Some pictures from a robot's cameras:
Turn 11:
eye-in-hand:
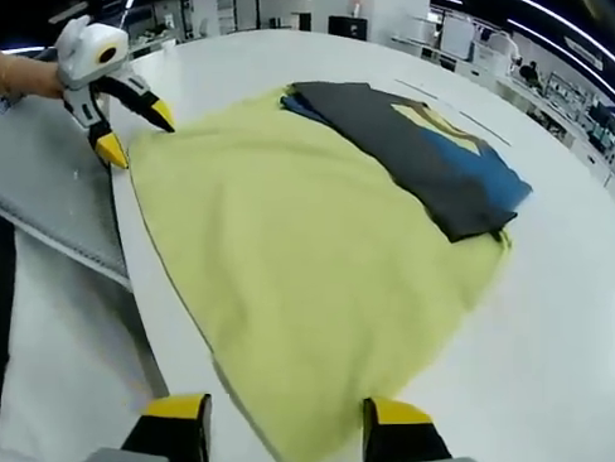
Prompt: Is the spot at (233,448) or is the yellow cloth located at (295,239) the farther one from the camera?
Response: yellow cloth located at (295,239)

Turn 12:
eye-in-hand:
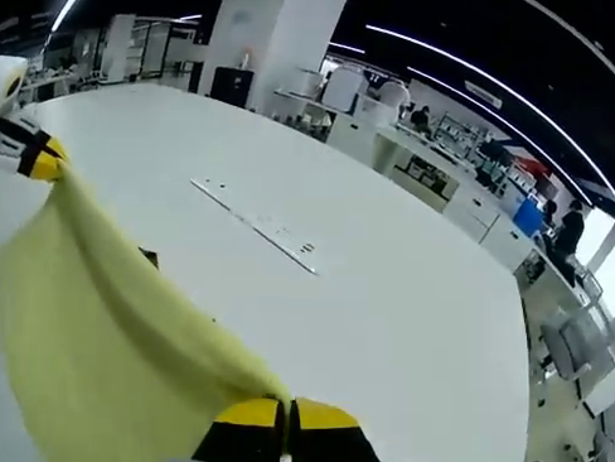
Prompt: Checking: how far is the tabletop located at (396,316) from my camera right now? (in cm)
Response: 34.1

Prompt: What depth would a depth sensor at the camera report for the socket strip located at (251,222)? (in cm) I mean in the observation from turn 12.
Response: 40.1

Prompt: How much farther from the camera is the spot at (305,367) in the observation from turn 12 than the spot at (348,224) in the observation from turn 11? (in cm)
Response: 4.5

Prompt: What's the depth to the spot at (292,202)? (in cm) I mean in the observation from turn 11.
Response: 20.2

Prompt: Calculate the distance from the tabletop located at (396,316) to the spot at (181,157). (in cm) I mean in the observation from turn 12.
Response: 51.8

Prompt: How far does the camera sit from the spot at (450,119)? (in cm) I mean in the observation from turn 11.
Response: 38.8

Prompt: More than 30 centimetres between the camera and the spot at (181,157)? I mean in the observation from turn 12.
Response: Yes

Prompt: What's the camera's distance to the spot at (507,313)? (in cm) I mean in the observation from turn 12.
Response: 47.3

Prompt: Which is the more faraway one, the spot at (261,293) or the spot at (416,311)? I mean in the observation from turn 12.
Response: spot at (416,311)

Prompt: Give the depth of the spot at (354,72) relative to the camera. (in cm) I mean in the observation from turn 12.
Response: 204.3

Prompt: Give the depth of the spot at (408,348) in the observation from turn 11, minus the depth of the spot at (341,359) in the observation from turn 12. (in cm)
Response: -12.7

